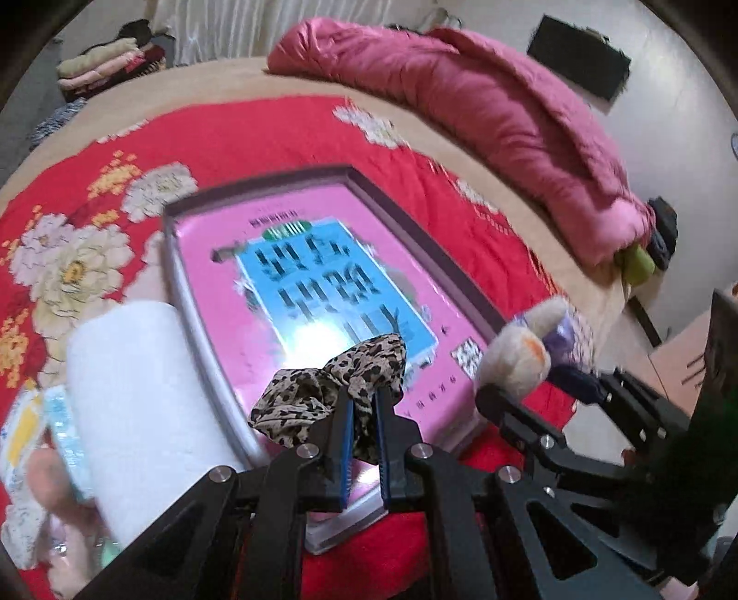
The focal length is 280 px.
Find the real distance, not the image one, between the spot at (522, 189) and the spot at (532, 358). Answer: 546 mm
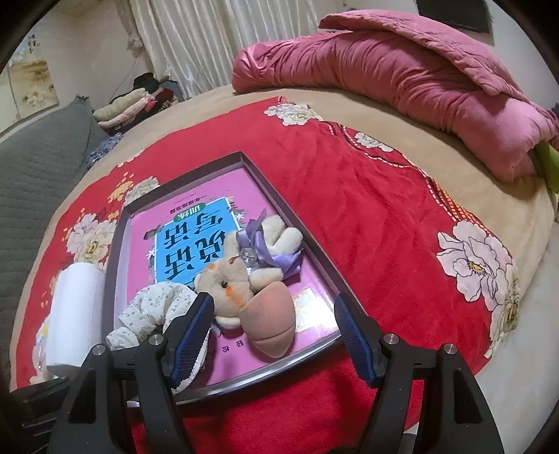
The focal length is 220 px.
Find the real distance, not the image one, between the spot at (372, 74) and the spot at (204, 298). Answer: 635 mm
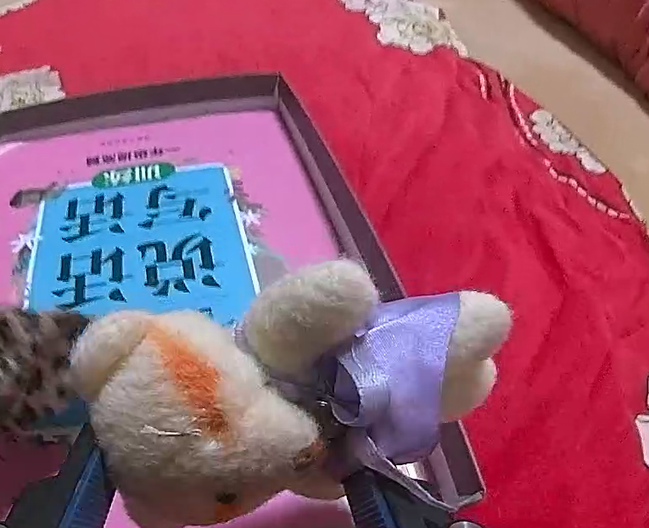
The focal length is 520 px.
Find the real distance, not the image one, between the spot at (509, 338) and the spot at (565, 100). Answer: 320 mm
